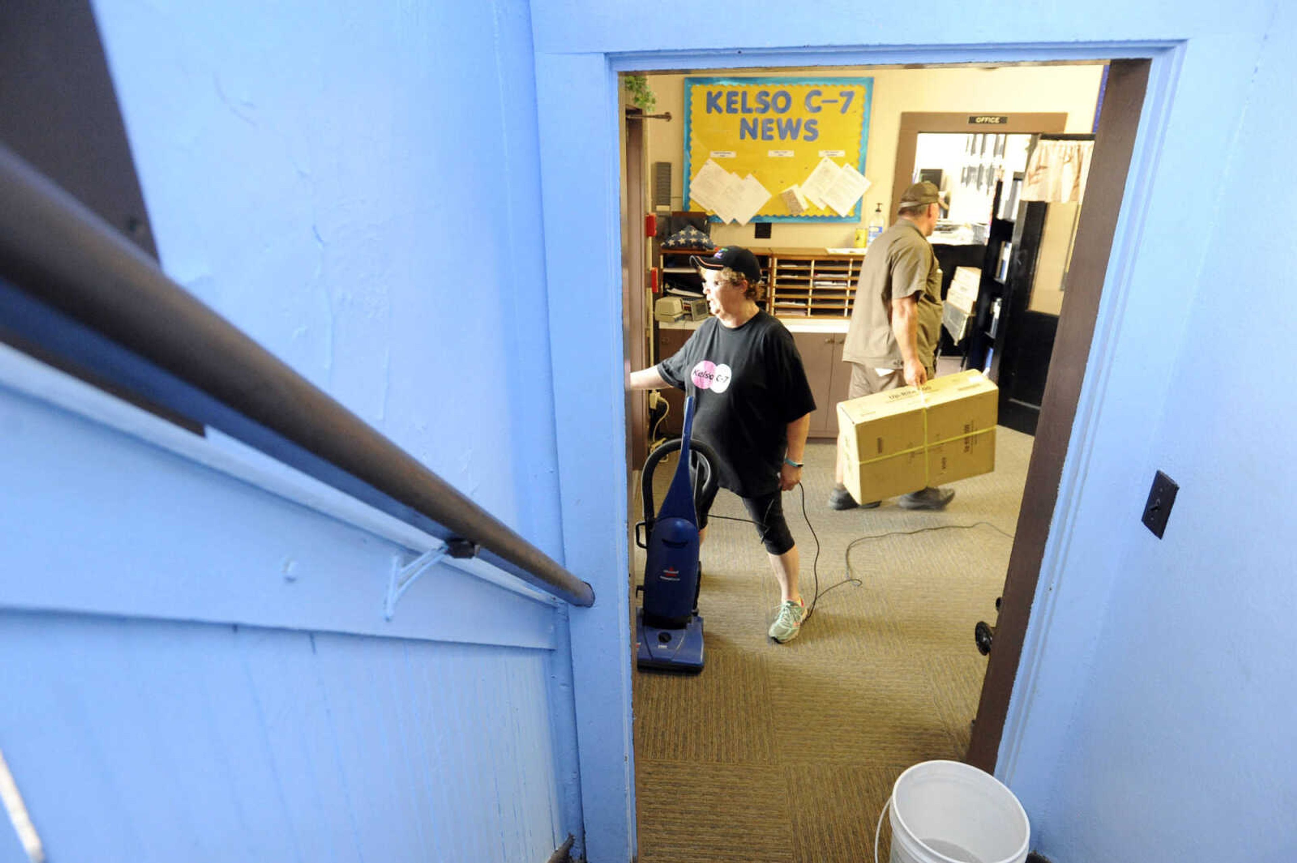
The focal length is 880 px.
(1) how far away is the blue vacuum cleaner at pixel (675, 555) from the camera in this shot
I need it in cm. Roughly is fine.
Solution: 318cm
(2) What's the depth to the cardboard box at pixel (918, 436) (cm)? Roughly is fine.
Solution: 348cm
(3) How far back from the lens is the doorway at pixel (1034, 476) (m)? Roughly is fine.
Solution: 2.28m
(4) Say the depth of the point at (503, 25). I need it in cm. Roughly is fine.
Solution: 174cm
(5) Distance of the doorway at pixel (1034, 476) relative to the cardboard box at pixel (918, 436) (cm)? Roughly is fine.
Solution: 121cm
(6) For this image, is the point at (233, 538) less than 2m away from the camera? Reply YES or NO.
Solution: YES
